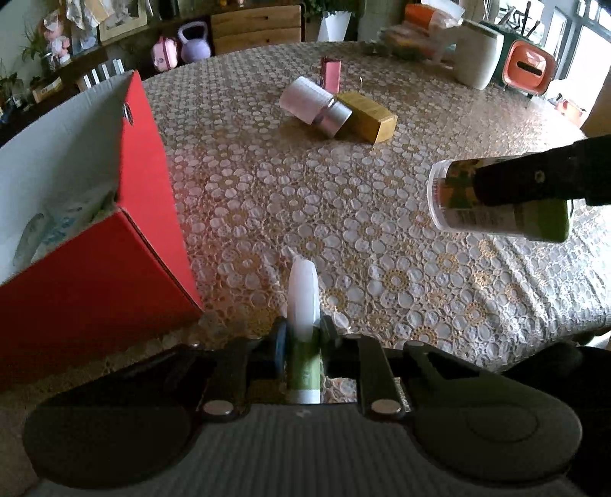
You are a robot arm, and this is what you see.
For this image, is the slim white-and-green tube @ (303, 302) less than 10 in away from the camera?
yes
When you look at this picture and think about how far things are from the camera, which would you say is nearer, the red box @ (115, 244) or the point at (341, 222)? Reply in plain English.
It's the red box @ (115, 244).
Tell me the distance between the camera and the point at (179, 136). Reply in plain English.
11.9 in from the camera.
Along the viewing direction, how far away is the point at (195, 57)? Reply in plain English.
I'd say 48.4 in.
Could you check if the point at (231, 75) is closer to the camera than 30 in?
yes
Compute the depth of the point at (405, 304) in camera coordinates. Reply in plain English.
That's 7.3 in.
